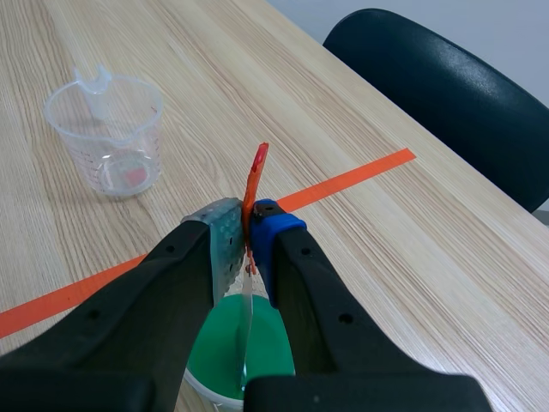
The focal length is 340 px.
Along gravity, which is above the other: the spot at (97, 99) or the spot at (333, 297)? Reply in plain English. The spot at (333, 297) is higher.
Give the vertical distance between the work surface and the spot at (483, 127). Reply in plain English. Its height is 2.6 cm.
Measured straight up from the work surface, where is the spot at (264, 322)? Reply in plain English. Its height is 2.4 cm.
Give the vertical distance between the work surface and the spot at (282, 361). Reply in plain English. It's 2.1 cm up.
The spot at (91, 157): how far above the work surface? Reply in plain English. It's 6.2 cm up.
